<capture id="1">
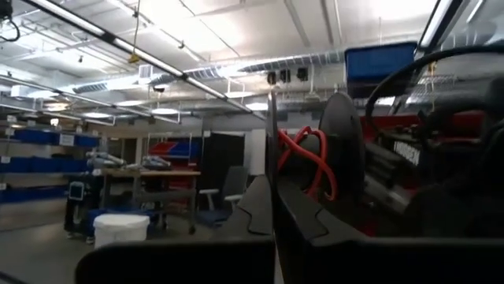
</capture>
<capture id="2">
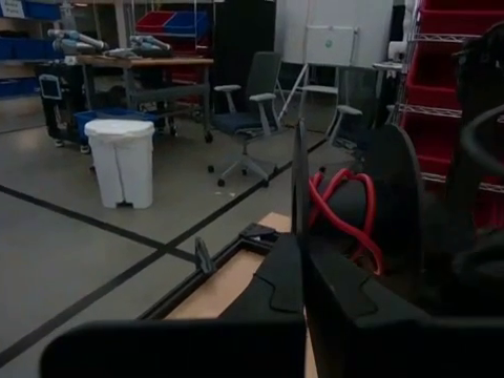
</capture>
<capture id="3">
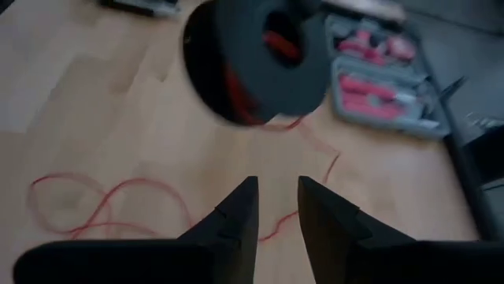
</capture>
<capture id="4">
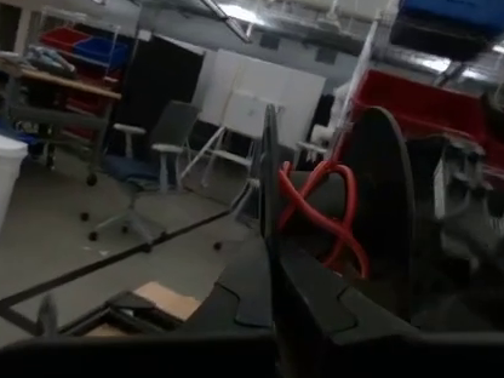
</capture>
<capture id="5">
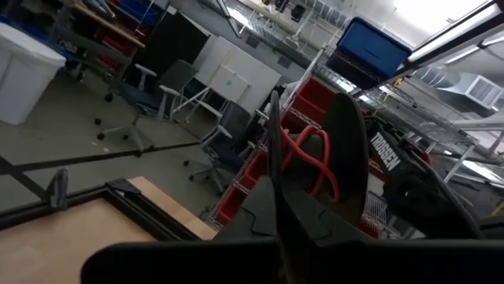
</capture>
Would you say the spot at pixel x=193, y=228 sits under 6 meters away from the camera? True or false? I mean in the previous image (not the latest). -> True
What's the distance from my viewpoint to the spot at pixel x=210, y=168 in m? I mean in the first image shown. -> It's roughly 4.08 meters from the lens.
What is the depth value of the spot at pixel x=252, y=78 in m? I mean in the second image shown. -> Estimated at 3.04 meters.
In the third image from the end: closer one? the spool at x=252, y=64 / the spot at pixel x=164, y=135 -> Pretty sure it's the spool at x=252, y=64.
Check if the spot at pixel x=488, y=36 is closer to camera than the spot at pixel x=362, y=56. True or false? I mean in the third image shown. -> False
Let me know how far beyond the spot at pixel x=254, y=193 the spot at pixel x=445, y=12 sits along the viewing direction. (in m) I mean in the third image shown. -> About 2.53 meters.
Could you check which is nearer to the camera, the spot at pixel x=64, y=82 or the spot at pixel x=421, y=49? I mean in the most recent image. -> The spot at pixel x=421, y=49.
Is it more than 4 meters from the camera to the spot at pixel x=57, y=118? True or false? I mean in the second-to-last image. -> False
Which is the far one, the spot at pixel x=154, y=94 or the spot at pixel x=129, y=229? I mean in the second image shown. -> the spot at pixel x=154, y=94
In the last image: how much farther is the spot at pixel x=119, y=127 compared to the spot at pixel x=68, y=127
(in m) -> Looks like 0.57 meters.
